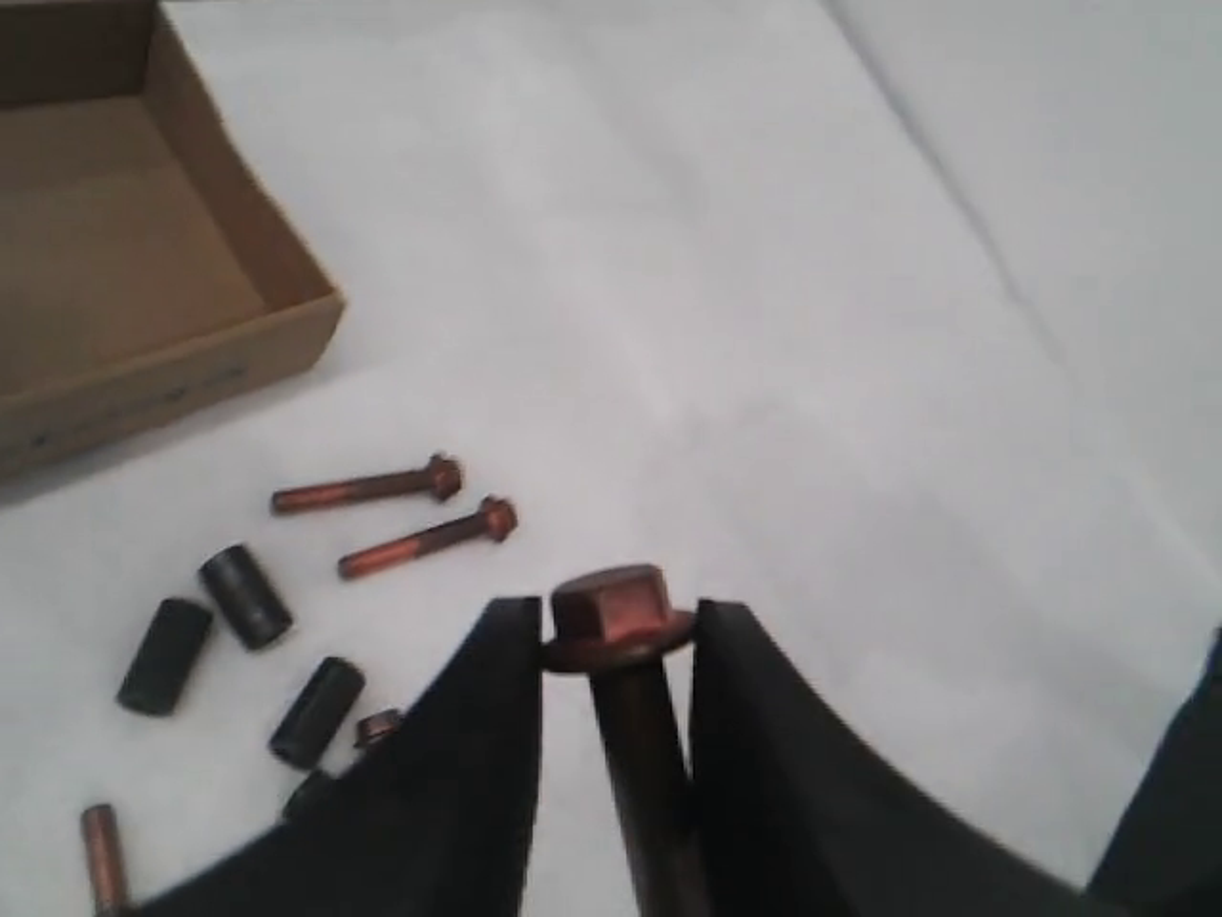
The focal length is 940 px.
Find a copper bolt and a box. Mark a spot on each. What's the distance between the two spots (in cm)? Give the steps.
Copper bolt: at (493, 520), depth ≈ 37.6 cm
Box: at (163, 295), depth ≈ 35.9 cm
Difference across the image ≈ 15.0 cm
Depth difference = 37.6 - 35.9 = 1.7 cm
Total distance = sqrt(difference across the image^2 + depth difference^2) = sqrt(15.0^2 + 1.7^2) = 15.1 cm
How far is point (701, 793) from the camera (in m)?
0.105
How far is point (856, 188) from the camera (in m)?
0.644
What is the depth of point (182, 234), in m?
0.374
